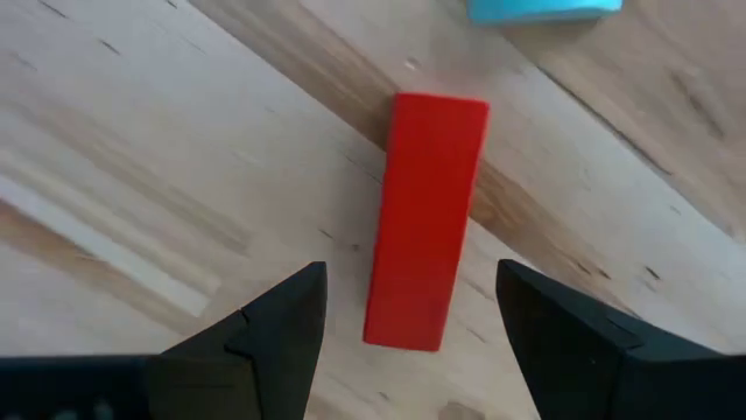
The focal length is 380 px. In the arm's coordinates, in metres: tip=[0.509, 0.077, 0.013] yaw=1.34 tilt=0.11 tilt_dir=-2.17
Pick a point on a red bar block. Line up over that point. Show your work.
Red bar block: pixel (426, 222)
Where the gripper would land: (417, 274)
Offset right in the picture ≈ 0.001 m
Offset up in the picture ≈ 0.017 m
Picture right, in the arm's axes = (cos(yaw), sin(yaw)) = (cos(1.34), sin(1.34)) = (0.229, 0.973)
Picture up, in the arm's axes = (-sin(yaw), cos(yaw)) = (-0.973, 0.229)
Move = offset right × picture right + offset up × picture up = 0.001 × (0.229, 0.973) + 0.017 × (-0.973, 0.229) = (-0.016, 0.005) m
Target = tip + move = (0.509, 0.077) + (-0.016, 0.005) = (0.493, 0.082) m
Distance to move = √((-0.016)² + 0.005²) = 0.017 m
Lined up already (within 0.02 m)? 0.017 < 0.02, so yes
